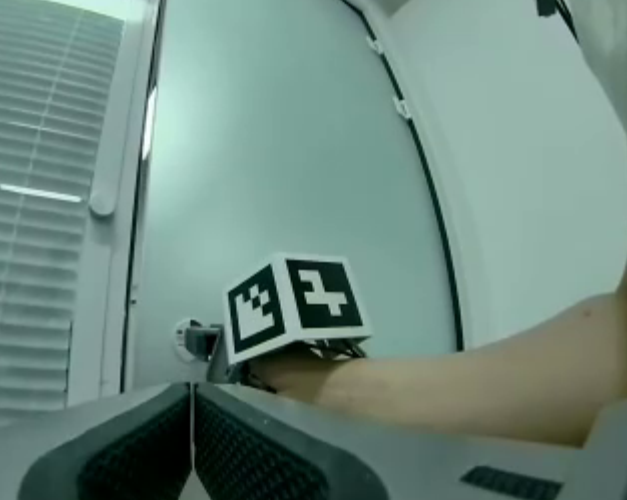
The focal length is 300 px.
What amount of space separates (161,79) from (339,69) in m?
0.563

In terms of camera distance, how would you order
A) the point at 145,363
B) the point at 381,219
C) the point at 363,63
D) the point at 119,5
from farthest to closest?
the point at 363,63, the point at 381,219, the point at 119,5, the point at 145,363

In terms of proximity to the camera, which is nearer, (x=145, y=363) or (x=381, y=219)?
(x=145, y=363)

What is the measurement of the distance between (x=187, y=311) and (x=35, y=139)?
0.284 m

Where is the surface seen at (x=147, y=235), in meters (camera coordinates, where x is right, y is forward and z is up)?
(-0.189, 0.313, 0.017)

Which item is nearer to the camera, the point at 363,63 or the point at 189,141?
the point at 189,141

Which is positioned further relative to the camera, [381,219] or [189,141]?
[381,219]

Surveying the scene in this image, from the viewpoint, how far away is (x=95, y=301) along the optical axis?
0.819ft

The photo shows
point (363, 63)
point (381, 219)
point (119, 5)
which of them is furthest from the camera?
point (363, 63)

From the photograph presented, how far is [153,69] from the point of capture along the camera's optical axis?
1.214 ft

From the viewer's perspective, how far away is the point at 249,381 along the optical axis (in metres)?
0.227

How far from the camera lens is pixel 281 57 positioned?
2.026 feet

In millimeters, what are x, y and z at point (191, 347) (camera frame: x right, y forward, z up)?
(-123, 296, -106)

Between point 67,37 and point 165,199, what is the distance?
30.7cm

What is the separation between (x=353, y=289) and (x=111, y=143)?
12.60 inches

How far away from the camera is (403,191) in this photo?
819mm

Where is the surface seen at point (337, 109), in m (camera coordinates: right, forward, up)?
(0.071, 0.704, 0.328)

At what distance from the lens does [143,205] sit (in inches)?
12.43

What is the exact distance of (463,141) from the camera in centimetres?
113.7

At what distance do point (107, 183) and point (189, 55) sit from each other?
30.2 centimetres

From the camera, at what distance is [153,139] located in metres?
0.347

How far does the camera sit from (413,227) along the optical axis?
0.803 metres

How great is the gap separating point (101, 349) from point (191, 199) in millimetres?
220
